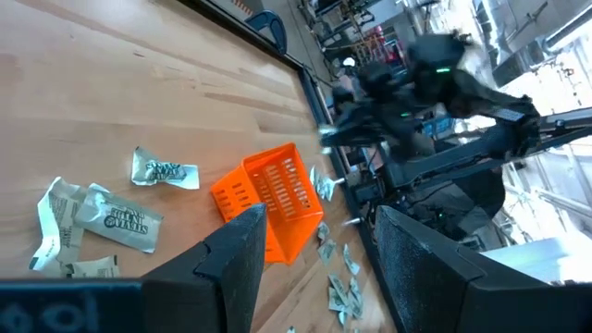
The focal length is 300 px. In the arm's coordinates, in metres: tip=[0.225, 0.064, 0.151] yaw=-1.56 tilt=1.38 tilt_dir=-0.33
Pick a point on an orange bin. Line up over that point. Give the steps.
Orange bin: pixel (268, 180)
Spot straight below the gripper: (61, 314)
Error right in the image ≈ 0.156 m
Error up in the image ≈ 0.236 m
Image right, in the arm's axes = (cos(yaw), sin(yaw)) = (cos(-1.56), sin(-1.56)) = (0.011, -1.000)
Image up, in the arm's axes = (-sin(yaw), cos(yaw)) = (1.000, 0.011)
Move = error right · image right + error up · image up = 0.156 · (0.011, -1.000) + 0.236 · (1.000, 0.011) = (0.238, -0.153) m
Target = tip + move = (0.225, 0.064) + (0.238, -0.153) = (0.463, -0.089) m
Length of the move = √(0.238² + (-0.153)²) = 0.283 m
Already lined up (within 0.02 m)? 0.283 ≥ 0.02, so no
